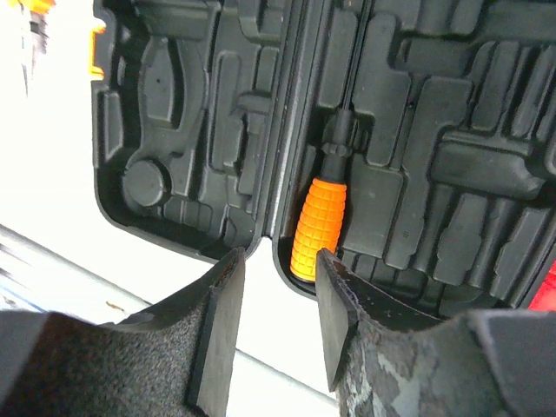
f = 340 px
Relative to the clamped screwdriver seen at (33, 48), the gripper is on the right.
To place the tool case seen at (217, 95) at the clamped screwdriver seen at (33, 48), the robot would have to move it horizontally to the left in the image.
